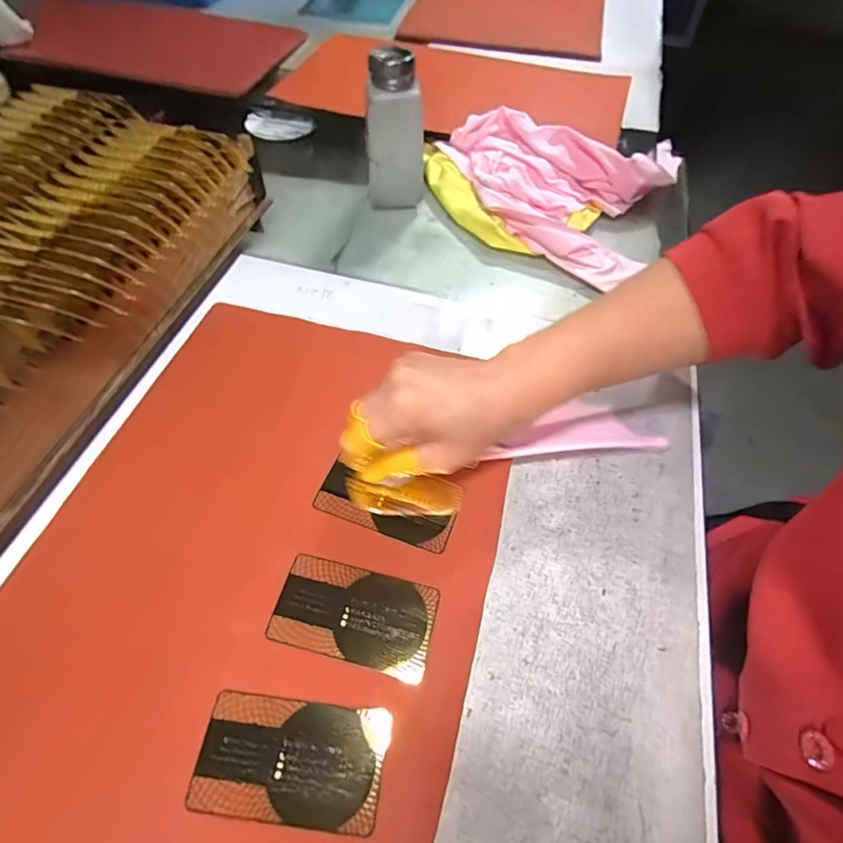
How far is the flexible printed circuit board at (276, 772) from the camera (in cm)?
23.7
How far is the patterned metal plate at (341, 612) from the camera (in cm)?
27.8
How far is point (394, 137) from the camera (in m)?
0.458
